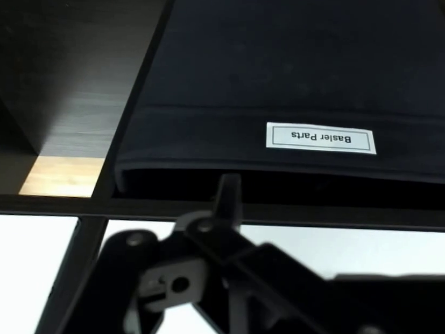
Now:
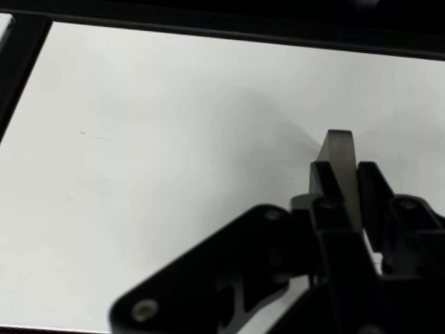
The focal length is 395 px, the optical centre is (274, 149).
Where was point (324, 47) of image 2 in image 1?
[319, 226]
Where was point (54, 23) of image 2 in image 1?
[109, 221]
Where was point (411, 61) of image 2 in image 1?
[388, 234]
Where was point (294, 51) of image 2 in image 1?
[296, 232]
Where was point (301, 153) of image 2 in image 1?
hidden
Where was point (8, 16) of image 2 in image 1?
[75, 218]
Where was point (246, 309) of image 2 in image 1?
on the gripper
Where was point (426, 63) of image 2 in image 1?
[401, 235]
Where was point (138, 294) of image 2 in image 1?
on the gripper
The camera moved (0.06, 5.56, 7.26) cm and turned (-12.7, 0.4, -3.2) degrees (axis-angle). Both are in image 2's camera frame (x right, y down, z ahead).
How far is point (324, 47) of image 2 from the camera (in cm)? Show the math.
Same point in image 1: (319, 226)
Lens distortion: small
Without the rotation = (319, 226) rotated by (12.7, -0.4, 3.2) degrees = (314, 140)
Disparity in y = 140 − 47 = 93 px
Pixels from centre = 140 − 149 = -9 px
Depth = (focal length × move down − pixels from centre × move ahead) / disparity = (395 × 5.56 − (-9) × 7.26) / 93 = (2196.2 − (-65.34)) / 93 = 2261.54 / 93 = 24.3 cm
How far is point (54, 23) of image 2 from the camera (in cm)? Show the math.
Same point in image 1: (109, 221)
Lens distortion: small
Without the rotation = (109, 221) rotated by (12.7, -0.4, 3.2) degrees = (107, 124)
Disparity in y = 124 − 23 = 101 px
Pixels from centre = 124 − 149 = -25 px
Depth = (focal length × move down − pixels from centre × move ahead) / disparity = (395 × 5.56 − (-25) × 7.26) / 101 = (2196.2 − (-181.5)) / 101 = 2377.7 / 101 = 23.5 cm
